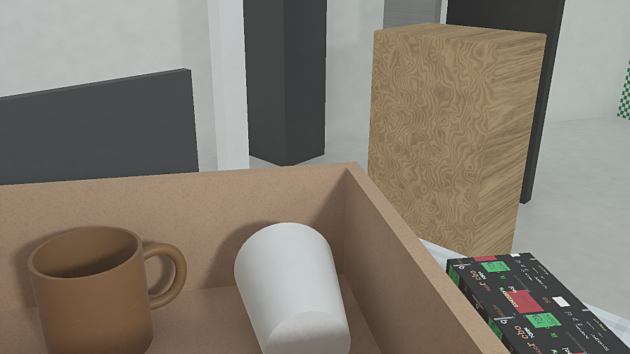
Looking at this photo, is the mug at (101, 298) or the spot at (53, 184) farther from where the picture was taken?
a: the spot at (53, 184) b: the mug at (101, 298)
a
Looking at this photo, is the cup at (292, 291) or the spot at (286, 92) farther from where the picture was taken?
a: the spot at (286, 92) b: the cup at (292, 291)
a
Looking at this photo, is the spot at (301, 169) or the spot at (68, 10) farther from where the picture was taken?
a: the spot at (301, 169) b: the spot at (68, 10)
b
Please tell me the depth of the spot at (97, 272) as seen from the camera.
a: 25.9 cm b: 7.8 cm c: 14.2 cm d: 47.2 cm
d
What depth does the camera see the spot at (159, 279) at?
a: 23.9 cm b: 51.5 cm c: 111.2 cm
b
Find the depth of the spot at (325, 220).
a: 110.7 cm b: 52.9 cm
b
